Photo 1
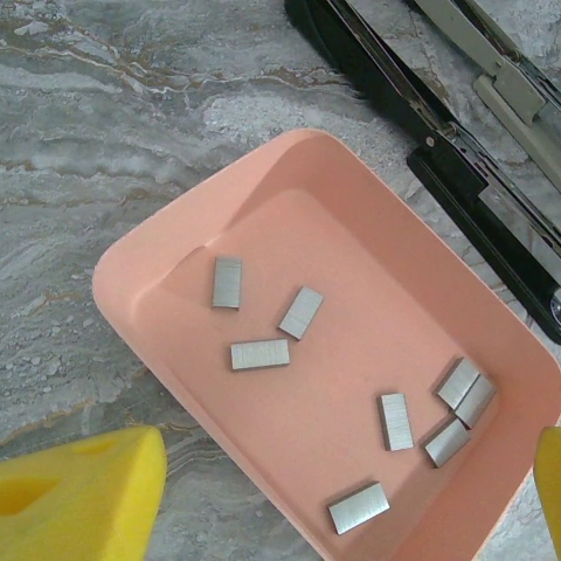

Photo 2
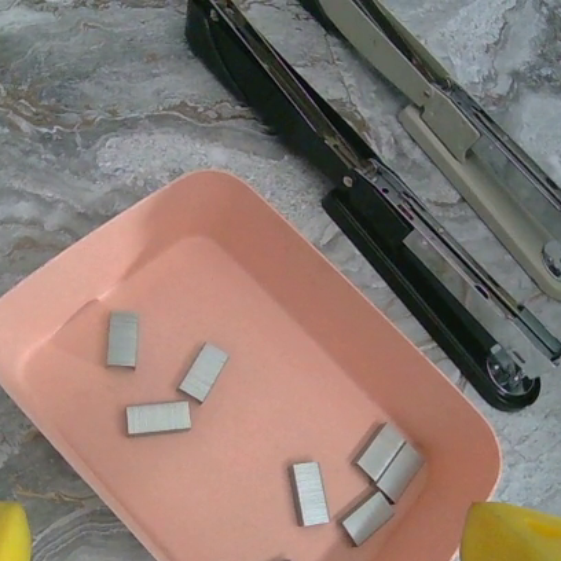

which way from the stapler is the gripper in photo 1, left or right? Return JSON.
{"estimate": "left"}
